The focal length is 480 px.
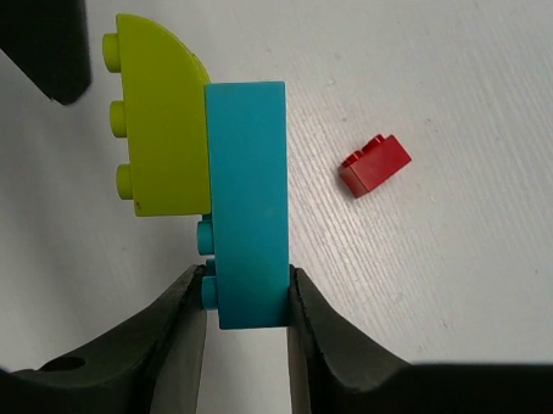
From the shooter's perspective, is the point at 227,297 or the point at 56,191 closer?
the point at 227,297

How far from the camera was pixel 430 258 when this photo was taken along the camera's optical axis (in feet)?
0.979

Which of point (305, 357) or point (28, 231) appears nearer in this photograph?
point (305, 357)

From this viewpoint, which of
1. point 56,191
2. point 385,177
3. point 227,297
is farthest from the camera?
point 56,191

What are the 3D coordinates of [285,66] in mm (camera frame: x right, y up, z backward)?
(6, 89, -305)

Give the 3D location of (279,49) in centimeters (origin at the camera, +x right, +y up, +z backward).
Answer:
(0.2, 10.0, -30.6)

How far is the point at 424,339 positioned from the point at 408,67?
172 millimetres

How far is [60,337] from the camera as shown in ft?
0.926

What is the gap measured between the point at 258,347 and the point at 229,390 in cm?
3.1

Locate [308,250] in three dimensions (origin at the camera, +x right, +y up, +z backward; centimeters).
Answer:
(2.0, -2.7, -29.5)

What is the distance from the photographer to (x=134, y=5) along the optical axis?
0.304 m

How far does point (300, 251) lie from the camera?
295 millimetres

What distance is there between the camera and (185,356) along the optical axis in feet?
0.337

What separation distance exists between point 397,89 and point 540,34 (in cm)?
10.2

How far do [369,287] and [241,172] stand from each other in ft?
0.649

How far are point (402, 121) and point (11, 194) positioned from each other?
24.7 cm

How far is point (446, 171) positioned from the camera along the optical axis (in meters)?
0.304

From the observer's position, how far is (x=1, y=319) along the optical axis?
281 millimetres

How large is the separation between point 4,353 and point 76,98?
0.667ft

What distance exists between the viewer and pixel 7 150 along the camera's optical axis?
11.46 inches

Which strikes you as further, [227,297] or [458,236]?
[458,236]

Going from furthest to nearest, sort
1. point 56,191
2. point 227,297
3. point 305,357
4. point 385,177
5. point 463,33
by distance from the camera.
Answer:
point 463,33 → point 56,191 → point 385,177 → point 227,297 → point 305,357

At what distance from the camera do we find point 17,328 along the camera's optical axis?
281 millimetres
